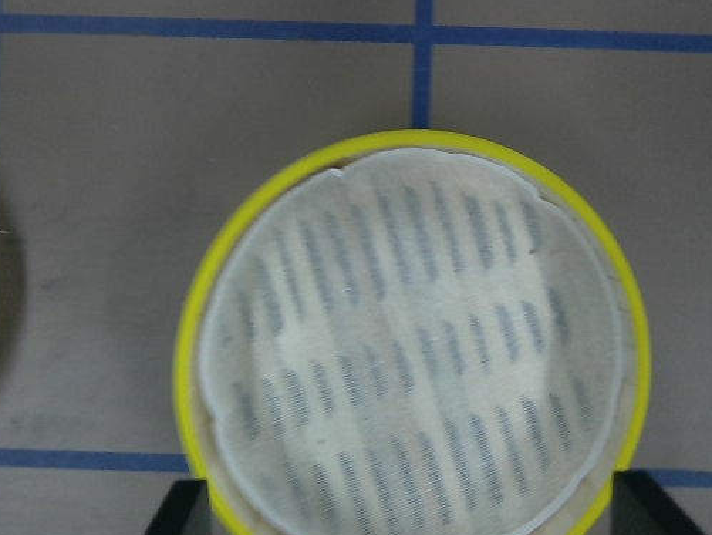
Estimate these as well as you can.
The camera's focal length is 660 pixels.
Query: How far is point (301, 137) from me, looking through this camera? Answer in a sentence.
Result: The camera depth at point (301, 137) is 0.357 m.
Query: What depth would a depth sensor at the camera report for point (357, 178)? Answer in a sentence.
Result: The distance between the lens and point (357, 178) is 0.327 m.
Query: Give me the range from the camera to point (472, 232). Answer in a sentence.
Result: Seen from the camera, point (472, 232) lies at a depth of 0.339 m.
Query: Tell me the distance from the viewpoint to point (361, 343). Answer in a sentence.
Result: The distance between the lens and point (361, 343) is 0.345 m.
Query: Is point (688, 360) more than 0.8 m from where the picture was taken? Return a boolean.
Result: False
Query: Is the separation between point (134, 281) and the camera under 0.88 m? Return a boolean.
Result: True
